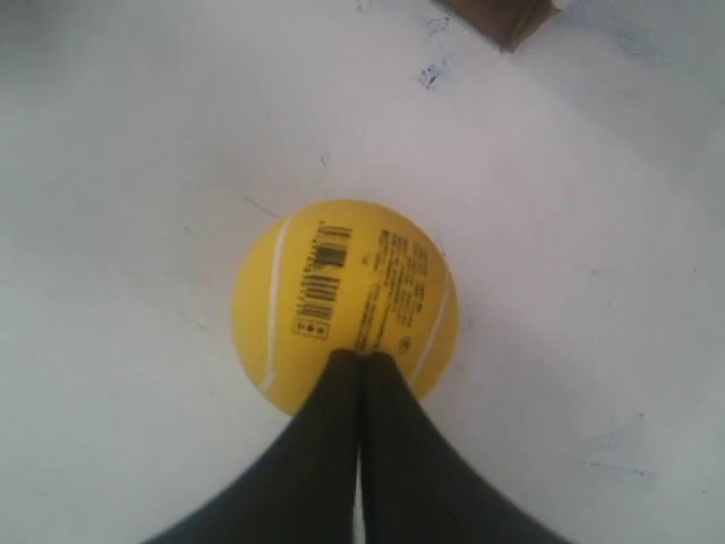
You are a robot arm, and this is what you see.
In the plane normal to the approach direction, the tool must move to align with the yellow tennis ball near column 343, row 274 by 3 millimetres to the left and 22 millimetres up.
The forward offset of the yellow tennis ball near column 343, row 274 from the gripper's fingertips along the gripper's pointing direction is 15 millimetres.
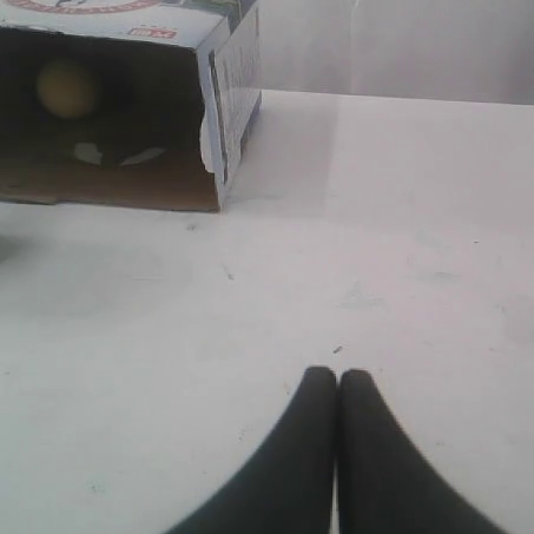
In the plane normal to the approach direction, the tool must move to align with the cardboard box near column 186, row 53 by 97 millimetres to the left and 64 millimetres up.
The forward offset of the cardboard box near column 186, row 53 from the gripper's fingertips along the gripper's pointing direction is 315 millimetres.
